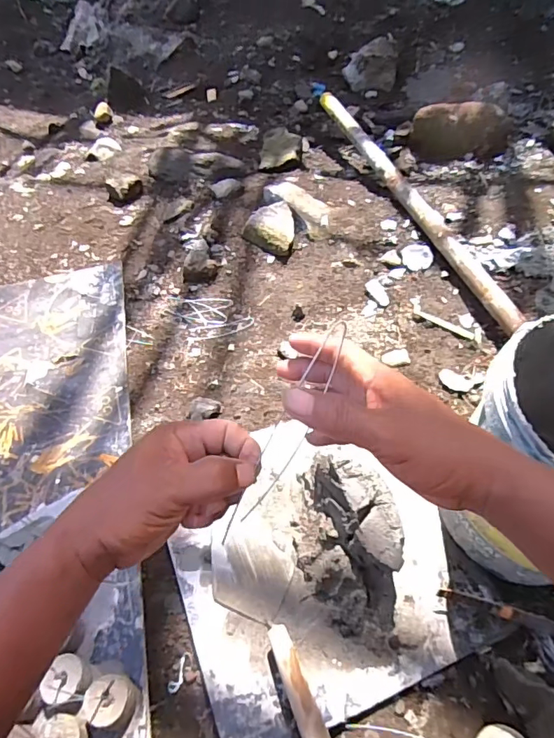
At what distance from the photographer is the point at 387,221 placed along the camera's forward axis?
4.121 feet

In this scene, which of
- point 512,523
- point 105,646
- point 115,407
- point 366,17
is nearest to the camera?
point 512,523

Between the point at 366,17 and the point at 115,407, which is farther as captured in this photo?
the point at 366,17

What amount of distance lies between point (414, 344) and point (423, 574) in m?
0.465

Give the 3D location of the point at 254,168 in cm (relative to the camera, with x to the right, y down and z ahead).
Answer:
(-6.6, -60.6, 146.4)

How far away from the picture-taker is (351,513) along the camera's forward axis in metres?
0.686

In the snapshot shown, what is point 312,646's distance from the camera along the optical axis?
0.669m

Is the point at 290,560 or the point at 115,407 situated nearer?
the point at 290,560

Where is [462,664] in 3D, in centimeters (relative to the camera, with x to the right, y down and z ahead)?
(25.8, 41.2, 67.6)

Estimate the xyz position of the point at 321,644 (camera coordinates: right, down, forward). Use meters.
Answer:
(0.061, 0.382, 0.672)

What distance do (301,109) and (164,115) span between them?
0.498 metres

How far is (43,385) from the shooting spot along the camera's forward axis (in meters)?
0.938

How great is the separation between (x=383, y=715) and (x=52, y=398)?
2.449 feet

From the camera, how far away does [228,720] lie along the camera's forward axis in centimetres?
61.1

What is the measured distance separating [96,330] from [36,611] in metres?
0.779

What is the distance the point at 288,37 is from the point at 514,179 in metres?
1.164

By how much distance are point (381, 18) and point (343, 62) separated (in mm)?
379

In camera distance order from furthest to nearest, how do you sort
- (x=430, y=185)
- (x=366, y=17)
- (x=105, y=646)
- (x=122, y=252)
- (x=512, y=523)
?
(x=366, y=17) → (x=430, y=185) → (x=122, y=252) → (x=105, y=646) → (x=512, y=523)

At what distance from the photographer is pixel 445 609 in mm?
709

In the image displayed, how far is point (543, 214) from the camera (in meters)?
1.205

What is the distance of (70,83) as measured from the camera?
2.104 metres

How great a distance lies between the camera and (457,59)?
1.821m

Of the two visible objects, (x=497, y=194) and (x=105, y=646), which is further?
(x=497, y=194)
